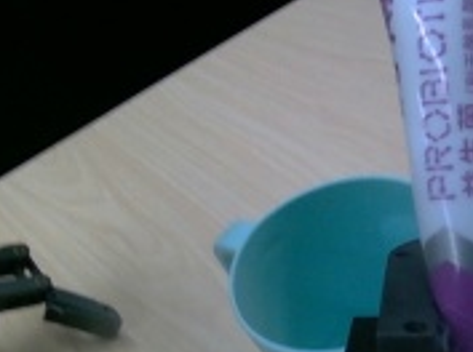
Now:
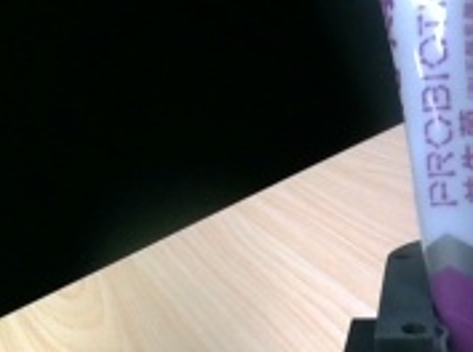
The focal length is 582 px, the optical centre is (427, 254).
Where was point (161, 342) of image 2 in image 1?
[134, 186]
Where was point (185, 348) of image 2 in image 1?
[154, 188]
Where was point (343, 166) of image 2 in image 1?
[266, 32]
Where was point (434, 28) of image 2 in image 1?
moved
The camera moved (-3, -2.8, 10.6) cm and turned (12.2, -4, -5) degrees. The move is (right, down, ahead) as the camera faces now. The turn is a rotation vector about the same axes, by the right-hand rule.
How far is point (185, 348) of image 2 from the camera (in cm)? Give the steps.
In image 1: (154, 188)
Lens distortion: small
With the camera's turn undone = (154, 188) rotated by (-12.2, 4, 5) degrees = (205, 291)
Disparity in y = 291 − 348 = -57 px
Pixels from centre = 291 − 254 = 37 px
Depth = (focal length × move down − pixels from centre × move ahead) ÷ disparity = (582 × (-2.8) − 37 × 10.6) ÷ (-57) = (-1629.6 − 392.2) ÷ (-57) = -2021.8 ÷ (-57) = 35.5 cm
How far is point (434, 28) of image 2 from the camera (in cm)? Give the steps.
In image 1: it moved, so can't triangulate
Estimated depth ≈ 7.2 cm
